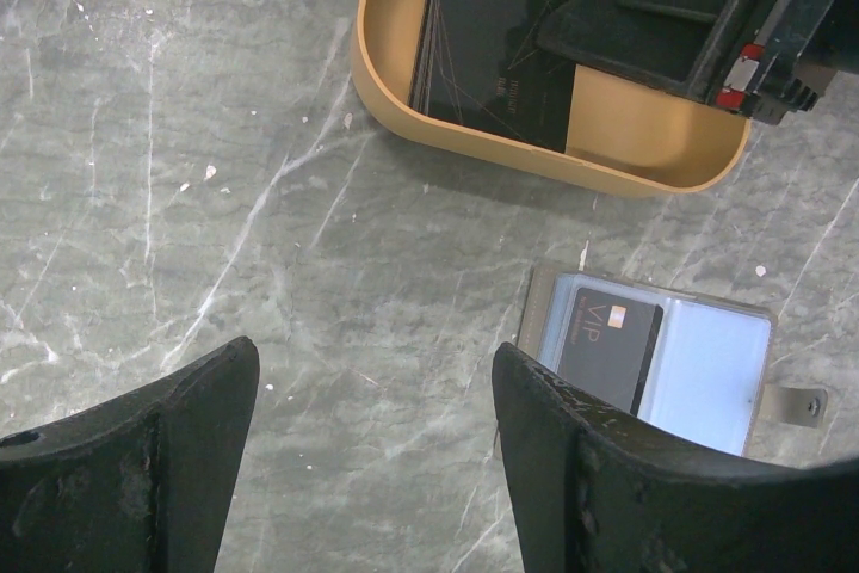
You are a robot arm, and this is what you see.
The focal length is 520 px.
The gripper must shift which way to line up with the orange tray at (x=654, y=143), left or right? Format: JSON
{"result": "right"}

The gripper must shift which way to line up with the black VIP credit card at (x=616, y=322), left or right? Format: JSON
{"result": "right"}

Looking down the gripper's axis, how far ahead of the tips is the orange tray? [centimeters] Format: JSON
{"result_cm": 15}

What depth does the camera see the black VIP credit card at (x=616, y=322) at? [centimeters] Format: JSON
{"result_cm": 27}

